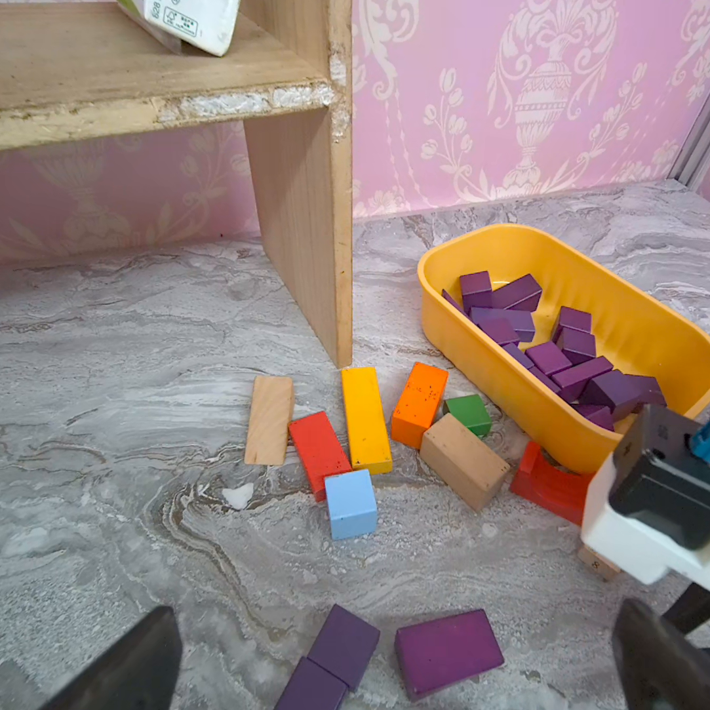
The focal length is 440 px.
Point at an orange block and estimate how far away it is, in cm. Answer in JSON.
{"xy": [427, 380], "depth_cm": 35.5}
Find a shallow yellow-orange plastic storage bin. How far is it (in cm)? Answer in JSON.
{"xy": [650, 341], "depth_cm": 39.8}
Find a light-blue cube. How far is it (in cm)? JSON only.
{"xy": [349, 489], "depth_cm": 28.8}
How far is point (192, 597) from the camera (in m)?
0.267
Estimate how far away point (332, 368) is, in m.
0.396
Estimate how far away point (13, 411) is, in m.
0.342
